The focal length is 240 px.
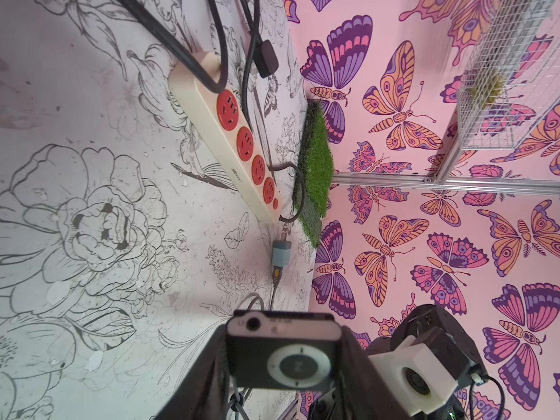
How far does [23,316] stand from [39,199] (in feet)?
0.197

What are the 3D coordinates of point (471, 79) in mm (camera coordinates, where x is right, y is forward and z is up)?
(359, 430, 229)

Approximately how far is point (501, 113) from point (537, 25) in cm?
22.9

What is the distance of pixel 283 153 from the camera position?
1.553 feet

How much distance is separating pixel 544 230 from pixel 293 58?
86.3cm

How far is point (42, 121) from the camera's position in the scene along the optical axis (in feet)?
0.430

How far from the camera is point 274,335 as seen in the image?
0.269ft

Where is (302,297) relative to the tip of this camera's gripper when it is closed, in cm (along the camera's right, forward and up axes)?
(6.8, 63.4, -20.2)

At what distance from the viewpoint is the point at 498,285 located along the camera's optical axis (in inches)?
26.83

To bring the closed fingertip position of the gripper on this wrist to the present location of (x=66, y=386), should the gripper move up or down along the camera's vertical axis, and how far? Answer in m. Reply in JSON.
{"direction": "down", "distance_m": 0.056}

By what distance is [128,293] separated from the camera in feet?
0.614

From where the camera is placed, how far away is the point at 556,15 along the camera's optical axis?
375mm

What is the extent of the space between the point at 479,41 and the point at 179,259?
0.628 meters

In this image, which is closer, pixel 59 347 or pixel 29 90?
pixel 29 90

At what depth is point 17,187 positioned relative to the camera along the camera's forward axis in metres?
0.124

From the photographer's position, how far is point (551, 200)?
70.7 centimetres

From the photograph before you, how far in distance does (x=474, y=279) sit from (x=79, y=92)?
946 millimetres

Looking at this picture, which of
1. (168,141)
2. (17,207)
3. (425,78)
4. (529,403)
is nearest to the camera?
(17,207)

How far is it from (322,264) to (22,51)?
86.7 centimetres

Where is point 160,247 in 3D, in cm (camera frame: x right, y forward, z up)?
(-10.6, 21.2, -3.1)

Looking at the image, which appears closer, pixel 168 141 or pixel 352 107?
pixel 168 141

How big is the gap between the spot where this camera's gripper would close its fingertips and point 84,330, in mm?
149

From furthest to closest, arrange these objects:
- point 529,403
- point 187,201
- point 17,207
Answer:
point 529,403, point 187,201, point 17,207

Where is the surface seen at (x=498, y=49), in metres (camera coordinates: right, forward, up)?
(0.379, 0.396, 0.260)

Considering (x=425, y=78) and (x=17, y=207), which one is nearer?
(x=17, y=207)

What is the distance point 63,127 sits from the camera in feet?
0.459

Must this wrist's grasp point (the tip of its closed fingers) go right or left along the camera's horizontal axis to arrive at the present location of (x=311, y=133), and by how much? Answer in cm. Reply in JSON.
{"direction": "right", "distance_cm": 7.7}
